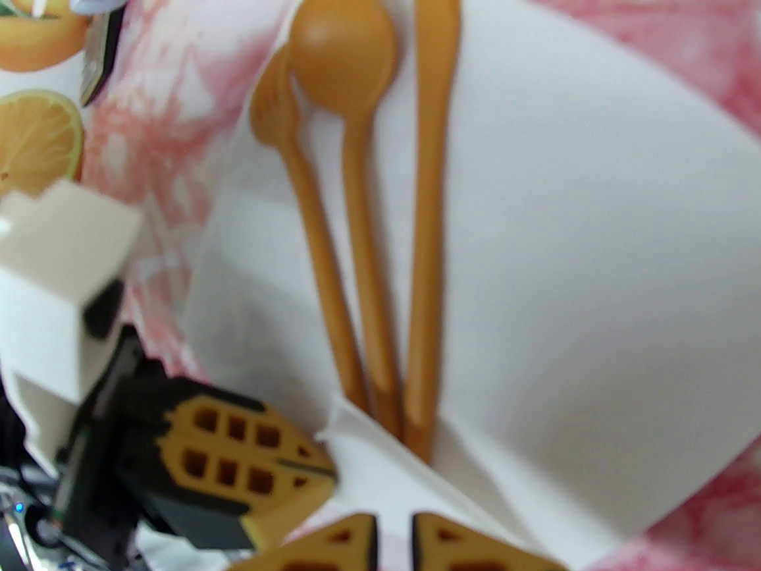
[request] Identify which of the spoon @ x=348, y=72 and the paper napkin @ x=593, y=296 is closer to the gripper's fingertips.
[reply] The paper napkin.
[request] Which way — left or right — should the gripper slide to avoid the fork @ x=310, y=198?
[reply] Right.
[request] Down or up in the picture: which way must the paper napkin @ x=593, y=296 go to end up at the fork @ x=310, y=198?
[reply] Up.
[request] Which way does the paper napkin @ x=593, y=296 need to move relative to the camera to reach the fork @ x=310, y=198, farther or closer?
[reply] Farther.
